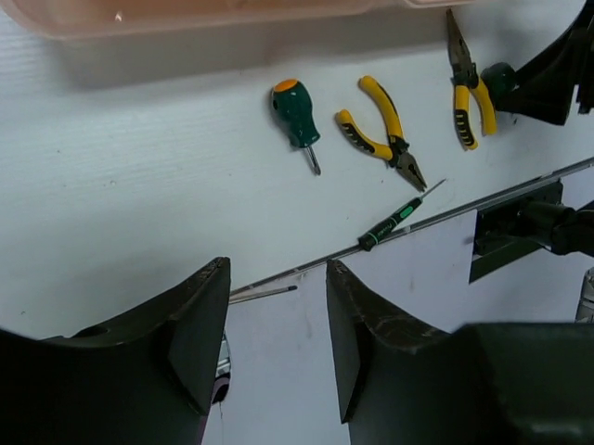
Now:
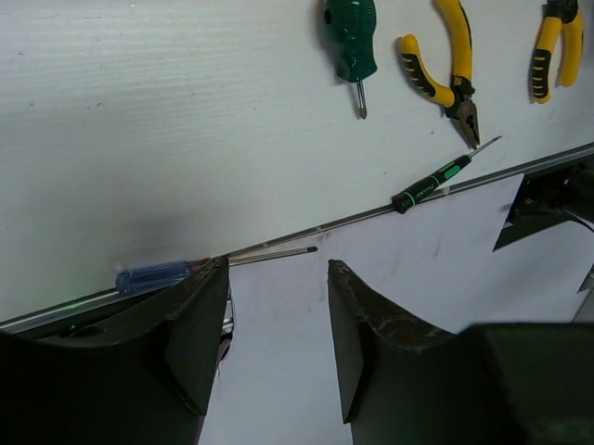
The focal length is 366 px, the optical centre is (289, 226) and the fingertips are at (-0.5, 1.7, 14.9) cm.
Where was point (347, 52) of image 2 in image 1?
[294, 127]
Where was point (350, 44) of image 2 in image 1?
[295, 121]
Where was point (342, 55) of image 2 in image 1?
[291, 129]
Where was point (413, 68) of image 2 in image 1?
[351, 133]
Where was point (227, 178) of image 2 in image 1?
[213, 231]
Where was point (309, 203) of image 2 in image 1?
[284, 248]
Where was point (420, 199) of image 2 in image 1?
[383, 238]
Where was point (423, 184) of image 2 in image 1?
[383, 224]
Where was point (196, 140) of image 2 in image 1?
[185, 203]
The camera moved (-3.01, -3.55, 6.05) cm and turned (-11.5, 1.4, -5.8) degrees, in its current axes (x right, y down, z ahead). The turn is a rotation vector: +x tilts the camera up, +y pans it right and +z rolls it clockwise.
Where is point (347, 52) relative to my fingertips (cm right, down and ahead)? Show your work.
Same point in image 1: (294, 127)
Lens distortion: small
Corrected for the turn = (294, 127) rotated by (11.5, -1.4, 5.8) degrees = (300, 43)
Shift in x = 300 - 347 = -47 px
Pixels from centre = 300 - 289 = 11 px
Depth = (focal length × move right - pixels from centre × move ahead) / shift = (366 × (-3.01) - 11 × 6.05) / (-47) = (-1101.66 - 66.55) / (-47) = -1168.21 / (-47) = 24.9 cm
Right of the camera = (x - centre x) × depth / focal length = (347 - 289) × 24.9 / 366 = 3.9 cm
Down from the camera = (y - centre y) × depth / focal length = (52 - 226) × 24.9 / 366 = -11.8 cm
From the fingertips = (right, down, depth) - fingertips = (3.9, -11.8, 24.9) - (-0.5, 1.7, 14.9) = (4.4, -13.5, 10.0) cm
Between the fingers? no
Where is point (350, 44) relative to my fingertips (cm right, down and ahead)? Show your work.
Same point in image 1: (295, 121)
Lens distortion: small
Corrected for the turn = (295, 121) rotated by (11.5, -1.4, 5.8) degrees = (302, 36)
Shift in x = 302 - 350 = -48 px
Pixels from centre = 302 - 289 = 13 px
Depth = (focal length × move right - pixels from centre × move ahead) / shift = (366 × (-3.01) - 13 × 6.05) / (-48) = (-1101.66 - 78.65) / (-48) = -1180.31 / (-48) = 24.6 cm
Right of the camera ≈ 4.1 cm
Down from the camera ≈ -12.4 cm
From the fingertips = (right, down, depth) - fingertips = (4.1, -12.4, 24.6) - (-0.5, 1.7, 14.9) = (4.6, -14.1, 9.7) cm
Between the fingers? no
